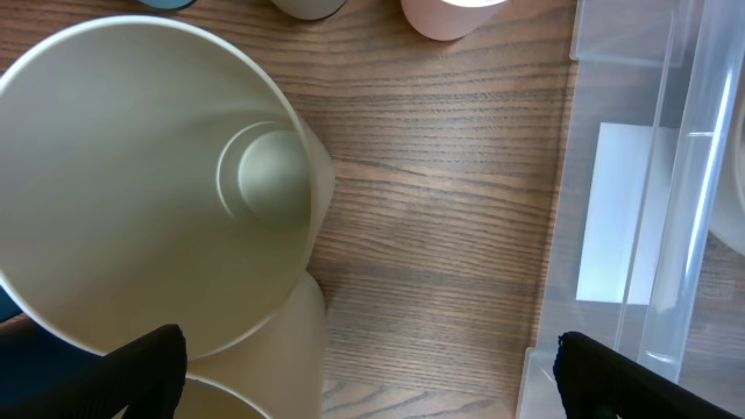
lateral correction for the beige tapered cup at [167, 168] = left
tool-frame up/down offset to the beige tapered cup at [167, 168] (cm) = up: 1.1
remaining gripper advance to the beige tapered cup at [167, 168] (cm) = 10.1
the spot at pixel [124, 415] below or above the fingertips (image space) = below
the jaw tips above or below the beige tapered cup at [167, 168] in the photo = below
